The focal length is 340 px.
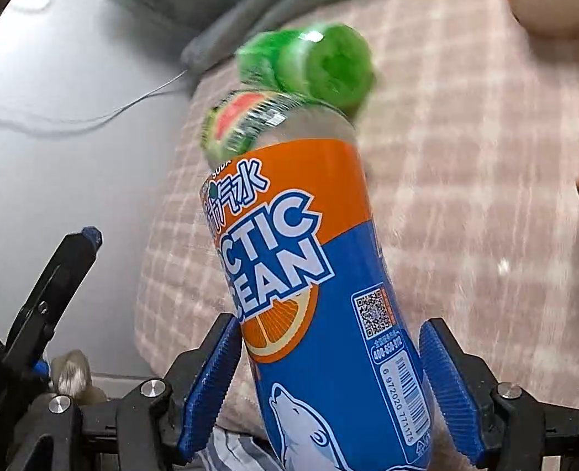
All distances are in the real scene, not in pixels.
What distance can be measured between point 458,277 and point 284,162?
0.108 meters

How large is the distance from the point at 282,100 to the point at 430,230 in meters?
0.107

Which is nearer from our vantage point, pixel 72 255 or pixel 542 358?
pixel 542 358

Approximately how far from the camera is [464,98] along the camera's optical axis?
17.3 centimetres

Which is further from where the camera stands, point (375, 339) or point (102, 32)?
point (102, 32)

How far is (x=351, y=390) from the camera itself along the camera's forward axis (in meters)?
0.088

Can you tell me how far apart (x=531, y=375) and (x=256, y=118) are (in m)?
0.184

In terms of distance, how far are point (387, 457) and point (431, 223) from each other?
12.5 centimetres

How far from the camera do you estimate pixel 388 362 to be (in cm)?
9.3

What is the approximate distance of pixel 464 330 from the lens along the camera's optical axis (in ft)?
0.467

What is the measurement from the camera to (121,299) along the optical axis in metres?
0.516

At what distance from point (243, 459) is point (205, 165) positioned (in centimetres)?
31.0

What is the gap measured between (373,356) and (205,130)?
0.650 ft

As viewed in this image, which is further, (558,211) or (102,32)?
(102,32)

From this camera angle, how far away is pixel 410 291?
0.556 ft

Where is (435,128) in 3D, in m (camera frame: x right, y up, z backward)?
(0.086, 0.065, -0.184)

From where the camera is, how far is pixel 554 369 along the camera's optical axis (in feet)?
0.345

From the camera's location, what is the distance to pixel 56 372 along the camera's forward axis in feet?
0.541

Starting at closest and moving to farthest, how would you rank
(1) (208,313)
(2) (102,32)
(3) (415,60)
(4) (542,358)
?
(4) (542,358) < (3) (415,60) < (1) (208,313) < (2) (102,32)

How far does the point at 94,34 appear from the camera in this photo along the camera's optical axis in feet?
1.375

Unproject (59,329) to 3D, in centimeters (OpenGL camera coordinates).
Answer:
(-37.8, -15.0, -44.5)

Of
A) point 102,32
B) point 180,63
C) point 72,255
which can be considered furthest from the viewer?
point 180,63

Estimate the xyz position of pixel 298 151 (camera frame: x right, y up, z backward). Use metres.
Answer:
(0.002, 0.026, -0.102)
